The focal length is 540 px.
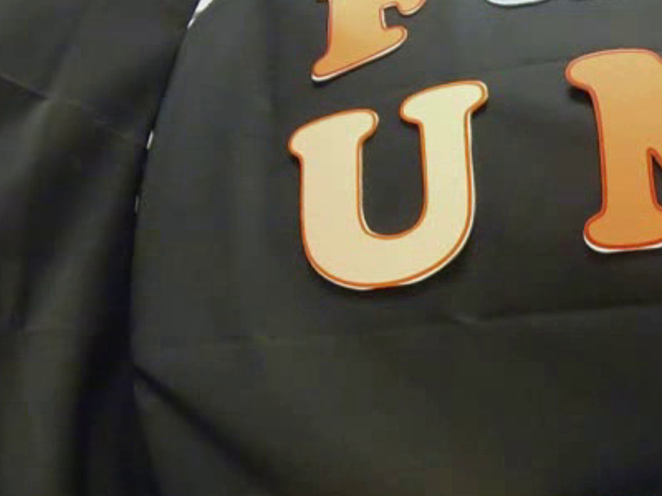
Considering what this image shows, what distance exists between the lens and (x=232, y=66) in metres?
0.982

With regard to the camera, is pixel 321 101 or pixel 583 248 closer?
pixel 583 248

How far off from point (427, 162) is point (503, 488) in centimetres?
48.1

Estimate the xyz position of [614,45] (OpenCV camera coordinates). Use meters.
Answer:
(0.344, -0.330, 0.599)

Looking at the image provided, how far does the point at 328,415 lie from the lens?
2.197 feet

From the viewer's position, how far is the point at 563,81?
61.9 cm

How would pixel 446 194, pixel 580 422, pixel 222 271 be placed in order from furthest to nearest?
pixel 222 271
pixel 446 194
pixel 580 422

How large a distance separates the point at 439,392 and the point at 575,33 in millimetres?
581

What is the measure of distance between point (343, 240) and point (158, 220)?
1.209 feet

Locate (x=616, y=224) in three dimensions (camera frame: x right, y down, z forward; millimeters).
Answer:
(318, -39, 537)

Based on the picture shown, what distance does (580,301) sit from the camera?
54.4 cm

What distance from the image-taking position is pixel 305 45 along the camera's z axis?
915 mm

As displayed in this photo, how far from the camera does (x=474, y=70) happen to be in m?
0.700

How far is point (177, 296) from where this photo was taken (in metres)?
0.818

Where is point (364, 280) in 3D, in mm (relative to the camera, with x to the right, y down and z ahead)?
(44, 47, 682)

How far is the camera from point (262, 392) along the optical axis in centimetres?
72.1

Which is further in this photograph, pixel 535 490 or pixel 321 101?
pixel 321 101

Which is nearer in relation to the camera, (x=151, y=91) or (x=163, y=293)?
(x=163, y=293)

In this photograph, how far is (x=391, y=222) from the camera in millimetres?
692

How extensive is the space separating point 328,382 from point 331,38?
0.649 meters

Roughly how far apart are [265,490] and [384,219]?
0.463 metres

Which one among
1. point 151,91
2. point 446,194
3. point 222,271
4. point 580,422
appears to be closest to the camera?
point 580,422

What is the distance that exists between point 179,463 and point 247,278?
1.108ft
